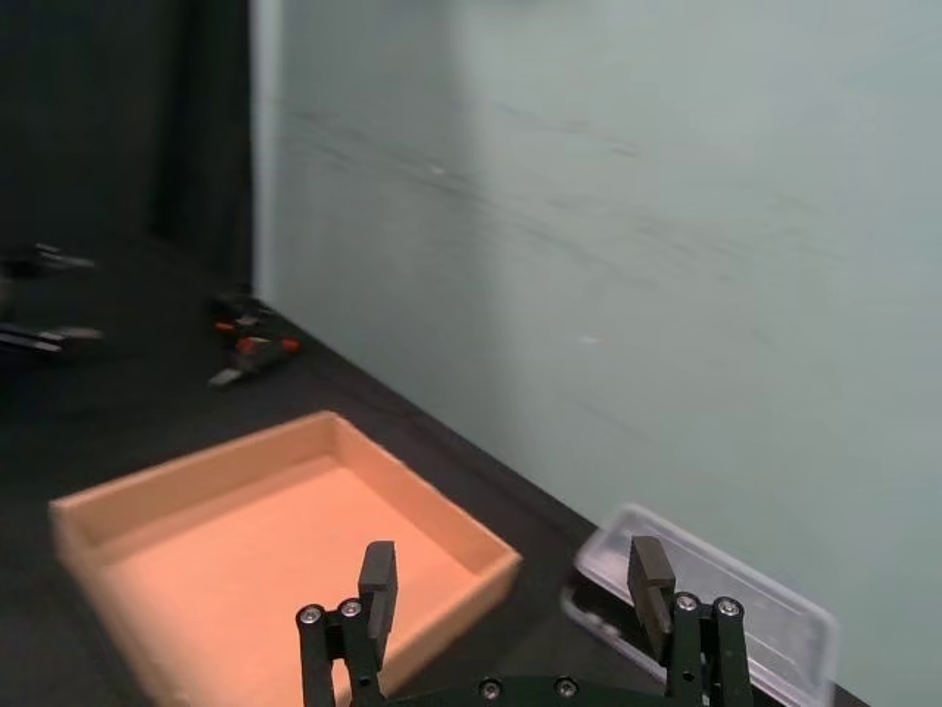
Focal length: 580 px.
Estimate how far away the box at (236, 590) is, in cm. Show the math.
True span ≈ 21.9 cm
Edges: (110, 632), (466, 514)
Span in pixels = √((466 − 110)² + (632 − 514)²) = 375 px
Distance = focal length × true span / span in pixels = 580 × 21.9 / 375 = 33.9 cm
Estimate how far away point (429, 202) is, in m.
0.89
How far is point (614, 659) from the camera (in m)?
0.38
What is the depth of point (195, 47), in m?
0.92
